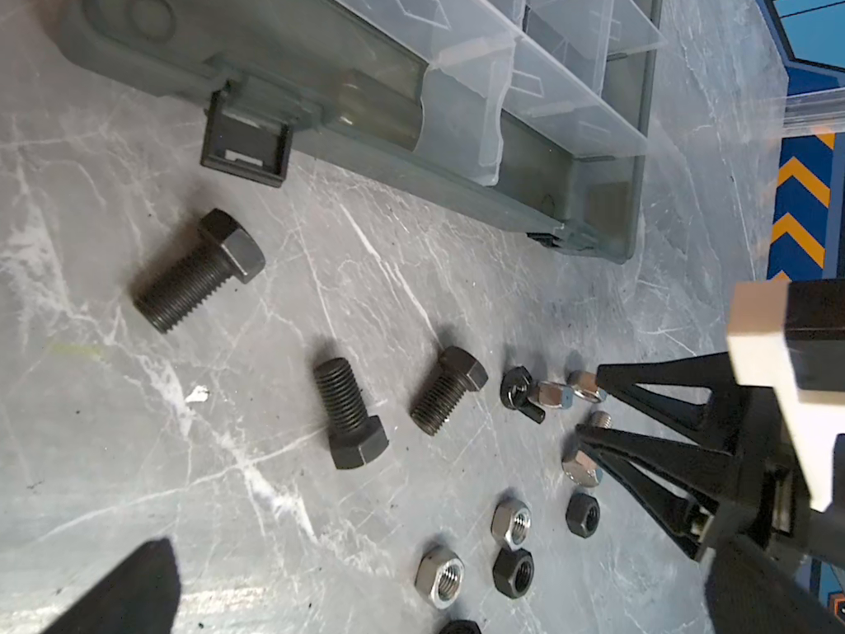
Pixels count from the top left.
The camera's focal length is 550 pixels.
**Moving your eyes downward from the top of the picture, which do you hit first: the screws at (196, 271) or the latch?
1) the screws
2) the latch**
2

**A vertical line starts at the photo's centre and slides sideways. To reach a side edge without ever crossing the latch, which way should it slide, right or left?
1) left
2) right**
2

**Cropping away the lower part of the picture bit by bit, which of the latch or the screws at (196, 271) is the last to remain?
1) the screws
2) the latch**
2

**If one arm comes in from the left edge of the photo and another from the right, which arm is nearer to the latch, right or left?
1) left
2) right**
1

